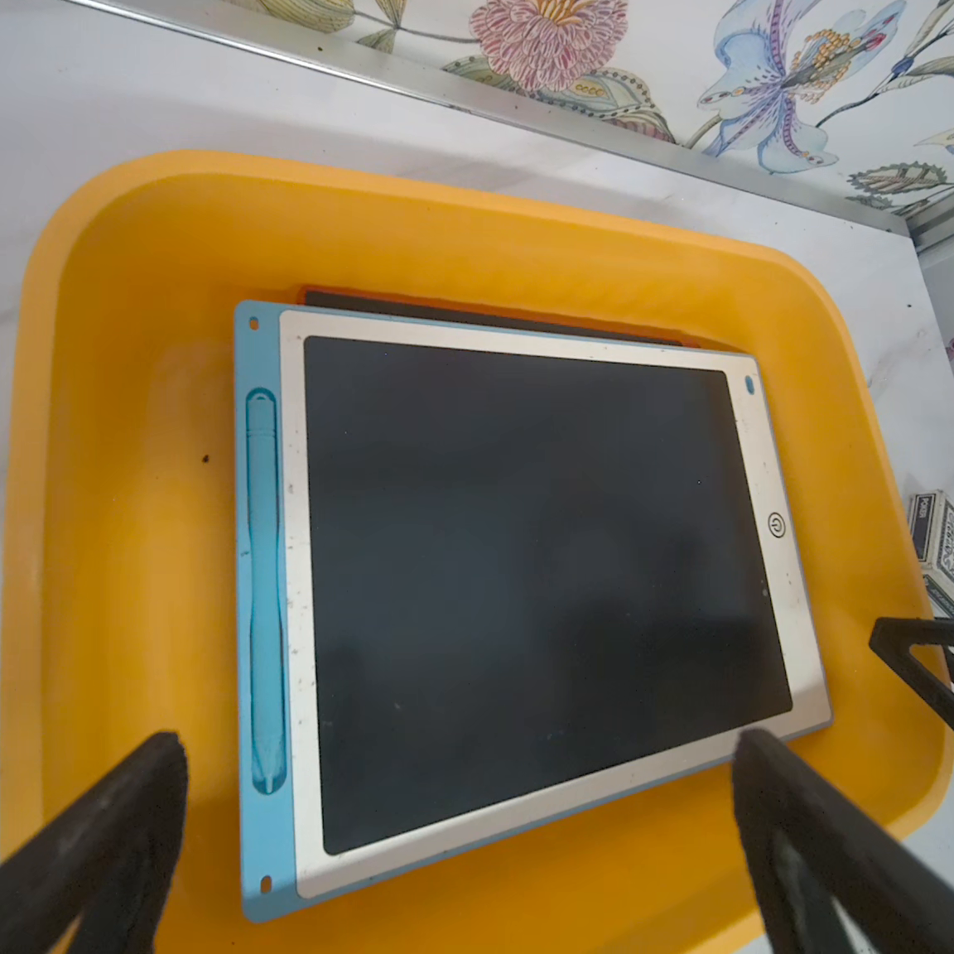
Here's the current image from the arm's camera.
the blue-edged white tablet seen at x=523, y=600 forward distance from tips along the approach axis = 0.116 m.
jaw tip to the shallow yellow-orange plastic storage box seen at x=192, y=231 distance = 0.169 m.
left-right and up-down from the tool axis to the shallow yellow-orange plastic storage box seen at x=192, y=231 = Left 0.088 m, up 0.066 m.
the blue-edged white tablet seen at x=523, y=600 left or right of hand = Right.
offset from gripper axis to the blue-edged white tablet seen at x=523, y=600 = Right 0.025 m, down 0.067 m.
